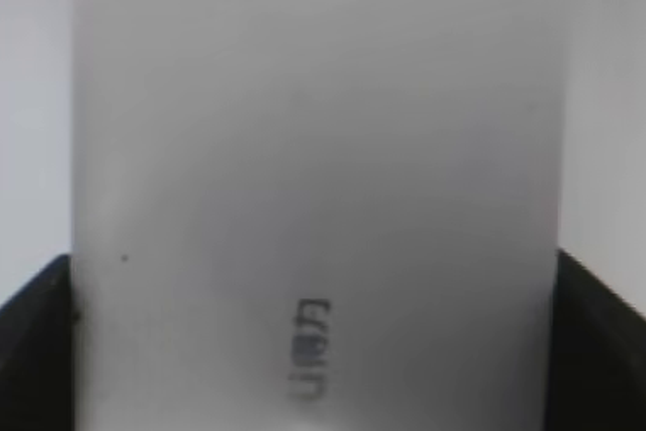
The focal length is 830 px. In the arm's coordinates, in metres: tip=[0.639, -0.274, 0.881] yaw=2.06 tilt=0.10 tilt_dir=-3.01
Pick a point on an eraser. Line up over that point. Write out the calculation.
Eraser: pixel (319, 182)
Where the gripper would land: (306, 306)
Offset right in the picture ≈ 0.002 m
Offset up in the picture ≈ 0.024 m
Picture right, in the arm's axes = (cos(yaw), sin(yaw)) = (cos(2.06), sin(2.06)) = (-0.470, 0.883)
Picture up, in the arm's axes = (-sin(yaw), cos(yaw)) = (-0.883, -0.470)
Move = offset right × picture right + offset up × picture up = 0.002 × (-0.470, 0.883) + 0.024 × (-0.883, -0.470) = (-0.022, -0.010) m
New position = tip + move = (0.639, -0.274) + (-0.022, -0.010) = (0.617, -0.284) m
Length of the move = √((-0.022)² + (-0.010)²) = 0.024 m
Lined up before the move (within 0.02 m)? 0.024 ≥ 0.02, so no
